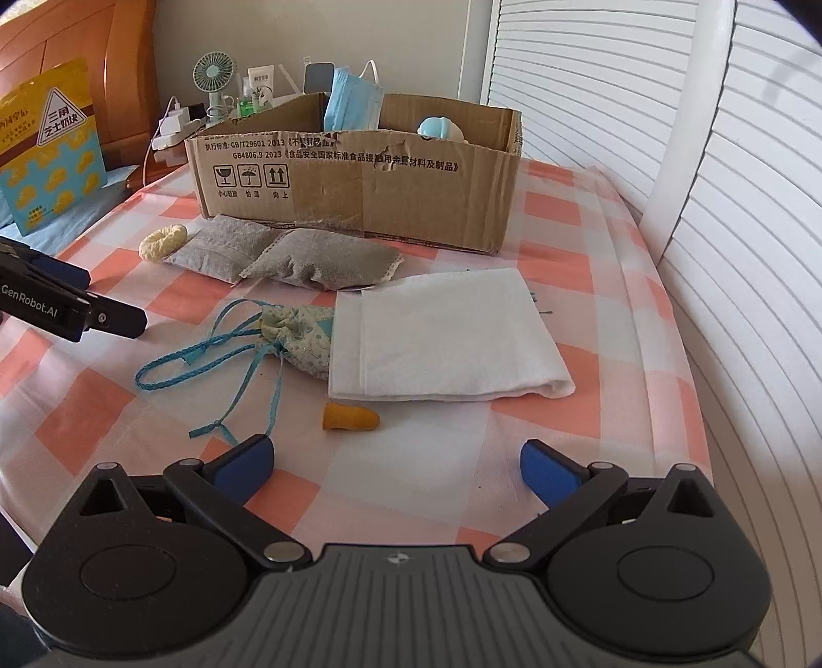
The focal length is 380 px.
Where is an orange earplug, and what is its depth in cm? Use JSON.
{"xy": [351, 418], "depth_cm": 15.5}
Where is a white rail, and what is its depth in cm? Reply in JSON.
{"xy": [689, 129], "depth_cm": 23.9}
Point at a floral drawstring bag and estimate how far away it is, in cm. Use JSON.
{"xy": [303, 334], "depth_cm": 17.2}
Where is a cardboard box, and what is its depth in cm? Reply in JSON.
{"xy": [360, 190], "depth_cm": 24.1}
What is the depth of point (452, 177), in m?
0.218
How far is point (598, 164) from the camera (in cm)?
45.5
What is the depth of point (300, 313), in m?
0.181
